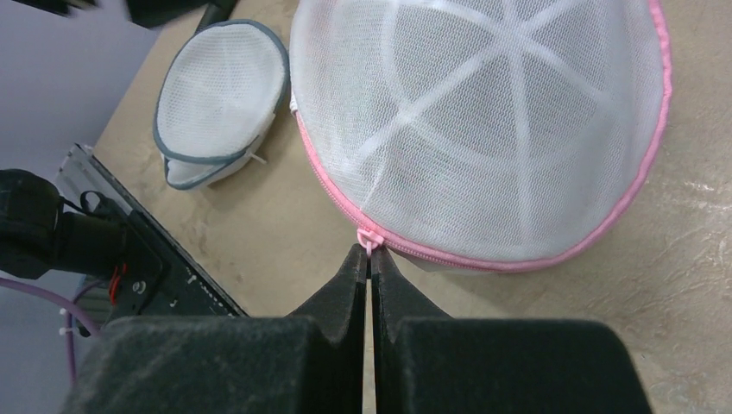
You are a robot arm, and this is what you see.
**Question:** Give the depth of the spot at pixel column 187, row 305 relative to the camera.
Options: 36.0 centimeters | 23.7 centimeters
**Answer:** 36.0 centimeters

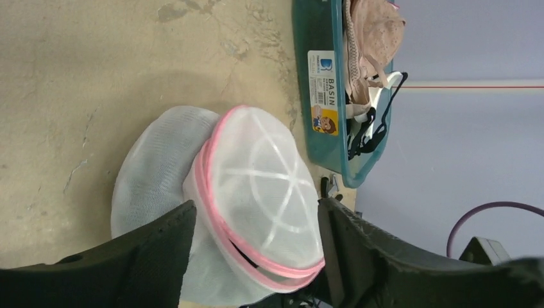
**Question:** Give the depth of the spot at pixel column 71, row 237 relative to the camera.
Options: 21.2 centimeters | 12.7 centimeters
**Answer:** 21.2 centimeters

